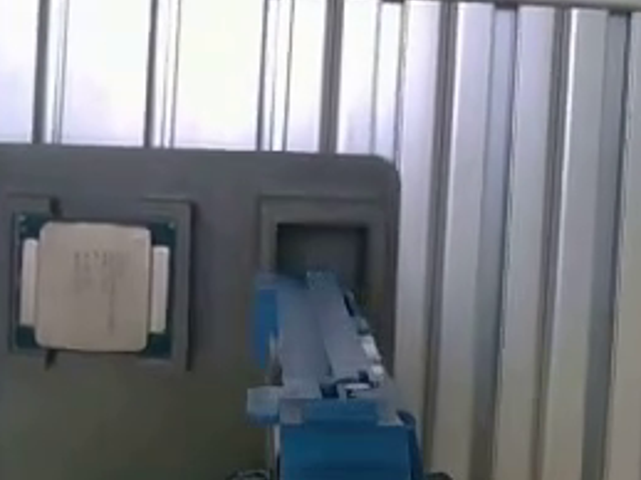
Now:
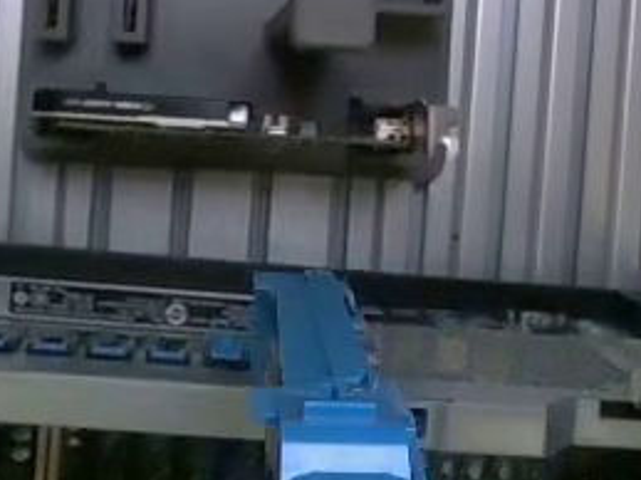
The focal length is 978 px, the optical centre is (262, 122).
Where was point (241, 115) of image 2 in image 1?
out of view
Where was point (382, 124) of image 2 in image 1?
out of view
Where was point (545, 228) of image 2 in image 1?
out of view
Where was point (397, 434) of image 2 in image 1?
on the gripper
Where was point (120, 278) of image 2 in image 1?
out of view
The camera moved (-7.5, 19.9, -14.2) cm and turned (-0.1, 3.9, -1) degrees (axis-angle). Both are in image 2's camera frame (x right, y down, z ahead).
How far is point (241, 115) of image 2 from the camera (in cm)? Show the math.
Same point in image 1: out of view, so can't triangulate
Depth ≈ 40.4 cm
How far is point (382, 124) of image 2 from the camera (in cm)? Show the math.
Same point in image 1: out of view, so can't triangulate
Depth ≈ 40.8 cm
